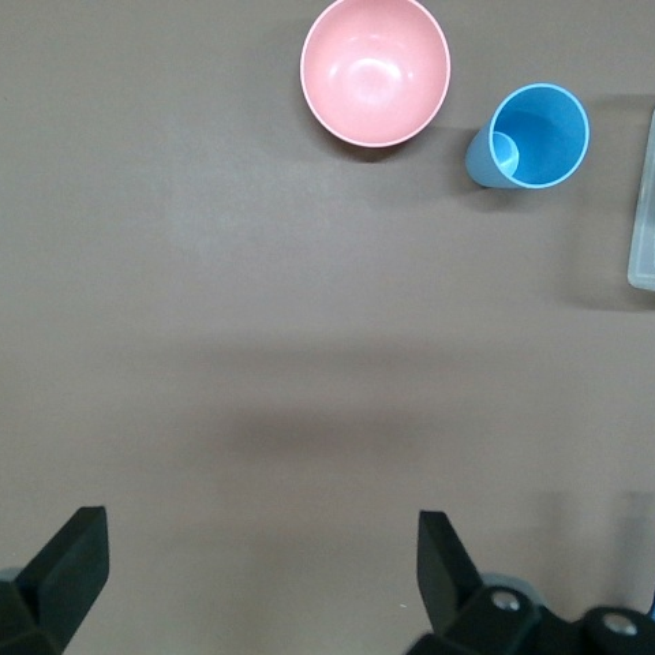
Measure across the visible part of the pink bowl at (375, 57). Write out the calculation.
Actual size ≈ 13.4 cm
Edge pixels: (300, 73), (449, 73)
Size in pixels = 449 - 300 = 149 px
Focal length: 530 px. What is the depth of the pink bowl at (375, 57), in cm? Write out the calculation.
Depth = focal length · actual size / size in pixels = 530 · 13.4 / 149 = 47.7 cm
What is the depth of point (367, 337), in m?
0.556
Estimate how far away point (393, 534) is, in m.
0.586
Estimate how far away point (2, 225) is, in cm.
53.6
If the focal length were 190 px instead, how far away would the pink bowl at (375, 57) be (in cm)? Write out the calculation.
Depth = focal length · actual size / size in pixels = 190 · 13.4 / 149 = 17.1 cm
